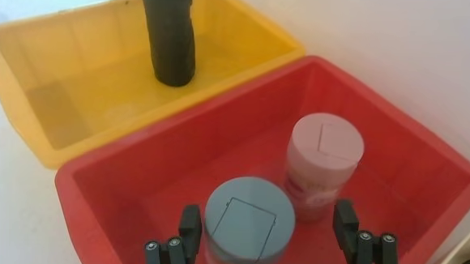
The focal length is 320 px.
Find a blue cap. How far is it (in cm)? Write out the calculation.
Position in the image: (249, 220)
Edge pixels: (205, 223), (295, 223)
Size in the image = 295 - 205 = 90 px
True size: about 4.7 cm
Distance = focal length * true size / size in the image = 320 * 4.7 / 90 = 16.7 cm
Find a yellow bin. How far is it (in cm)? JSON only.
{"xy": [42, 51], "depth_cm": 30.4}
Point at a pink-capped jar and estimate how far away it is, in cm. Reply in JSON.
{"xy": [324, 149], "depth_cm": 20.8}
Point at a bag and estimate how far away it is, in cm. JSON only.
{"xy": [173, 14], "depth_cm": 27.8}
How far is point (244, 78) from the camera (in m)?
0.267
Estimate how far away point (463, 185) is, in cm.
23.0
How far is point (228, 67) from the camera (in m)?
0.372
